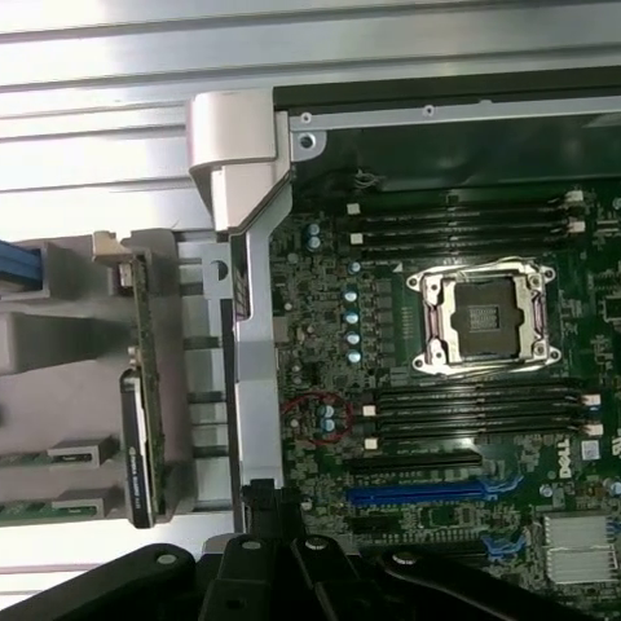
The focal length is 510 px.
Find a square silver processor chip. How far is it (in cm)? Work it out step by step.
Location: (484, 311)
Edges: (424, 321), (546, 313)
Span in pixels = √((546 − 424)² + (321 − 313)²) = 122 px
Real span ≈ 8.3 cm
Distance from the camera = focal length × real span / span in pixels = 510 × 8.3 / 122 = 34.7 cm
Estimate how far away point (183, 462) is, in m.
0.369
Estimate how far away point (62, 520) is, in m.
0.351
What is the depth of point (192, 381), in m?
0.375
